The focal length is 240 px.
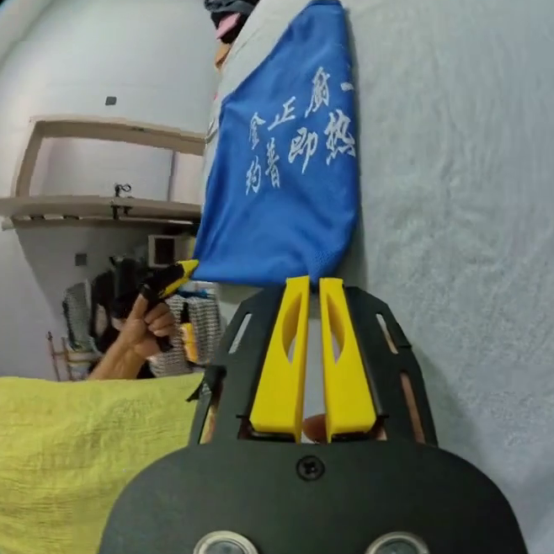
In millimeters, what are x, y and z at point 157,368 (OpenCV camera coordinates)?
(-918, 661, 1598)

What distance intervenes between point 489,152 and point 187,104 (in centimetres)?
350.7

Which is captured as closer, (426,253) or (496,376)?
(496,376)

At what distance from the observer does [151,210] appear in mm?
1647

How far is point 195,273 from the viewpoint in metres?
0.507

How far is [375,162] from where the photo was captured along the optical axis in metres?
0.217

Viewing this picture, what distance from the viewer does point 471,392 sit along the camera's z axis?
134 millimetres

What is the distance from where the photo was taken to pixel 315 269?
0.258 meters

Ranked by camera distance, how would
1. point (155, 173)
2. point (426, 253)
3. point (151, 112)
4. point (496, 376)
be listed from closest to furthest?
point (496, 376) → point (426, 253) → point (151, 112) → point (155, 173)

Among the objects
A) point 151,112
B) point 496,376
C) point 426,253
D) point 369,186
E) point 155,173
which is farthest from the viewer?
point 155,173

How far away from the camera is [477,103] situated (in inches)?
4.82

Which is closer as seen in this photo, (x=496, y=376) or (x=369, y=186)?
(x=496, y=376)

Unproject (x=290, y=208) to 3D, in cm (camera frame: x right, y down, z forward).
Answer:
(1.7, -9.1, 30.6)

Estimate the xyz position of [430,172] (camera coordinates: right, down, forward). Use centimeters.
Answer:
(13.3, -9.7, 17.0)

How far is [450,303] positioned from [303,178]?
0.224 meters

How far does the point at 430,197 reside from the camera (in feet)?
0.563

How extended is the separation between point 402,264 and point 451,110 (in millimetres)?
158

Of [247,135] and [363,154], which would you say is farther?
[247,135]

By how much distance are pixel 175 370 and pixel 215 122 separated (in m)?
1.616

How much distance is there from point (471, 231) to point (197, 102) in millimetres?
3573

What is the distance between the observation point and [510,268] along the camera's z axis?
117mm

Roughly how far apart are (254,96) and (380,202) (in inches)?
14.99

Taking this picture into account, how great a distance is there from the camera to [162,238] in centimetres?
215.7
